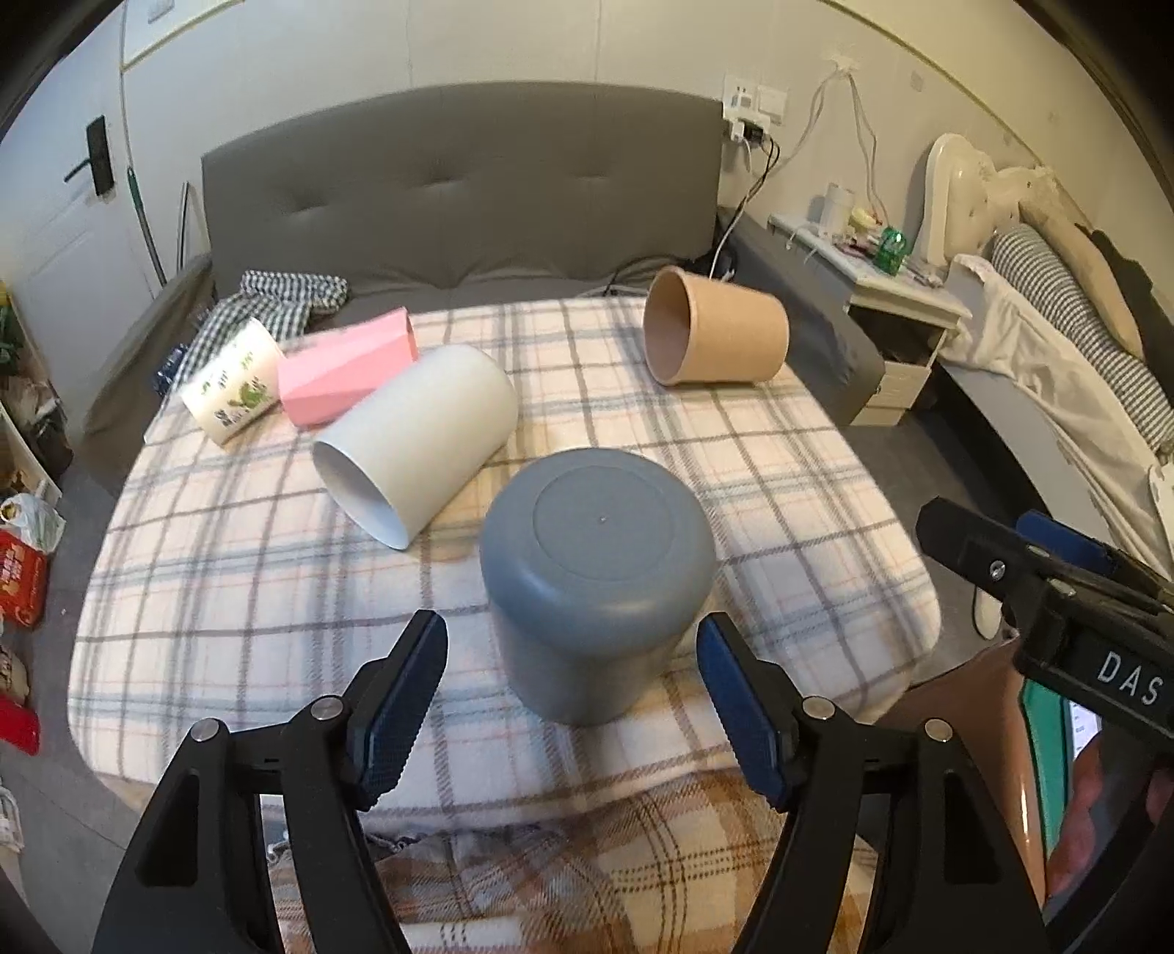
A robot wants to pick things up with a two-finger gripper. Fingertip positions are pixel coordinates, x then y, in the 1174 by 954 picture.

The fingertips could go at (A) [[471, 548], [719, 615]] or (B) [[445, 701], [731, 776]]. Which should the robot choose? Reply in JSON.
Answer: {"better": "A", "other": "misses"}

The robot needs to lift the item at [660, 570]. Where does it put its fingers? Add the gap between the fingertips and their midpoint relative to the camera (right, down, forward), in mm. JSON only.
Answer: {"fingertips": [[458, 559], [728, 611]], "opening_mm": 90, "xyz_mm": [7, 27, 141]}

